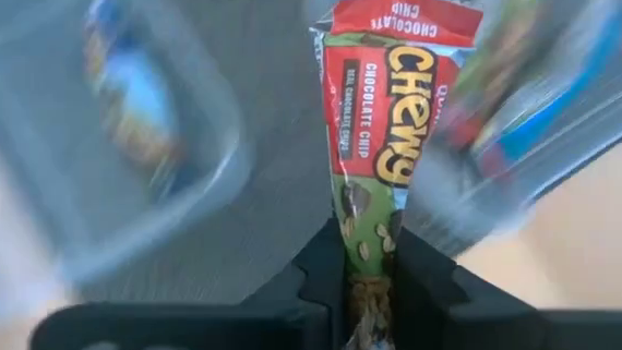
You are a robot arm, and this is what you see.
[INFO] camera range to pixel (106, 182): 232 millimeters
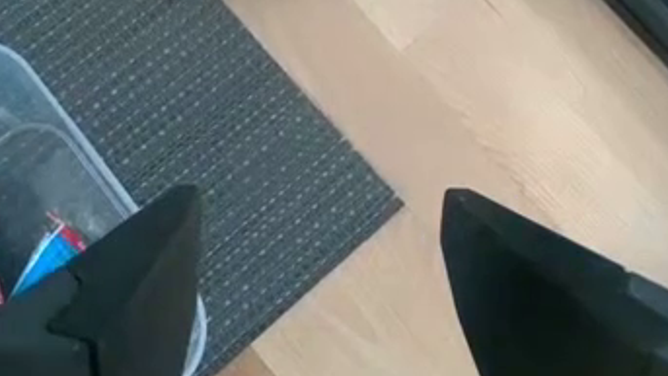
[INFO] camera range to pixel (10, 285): 268 millimeters
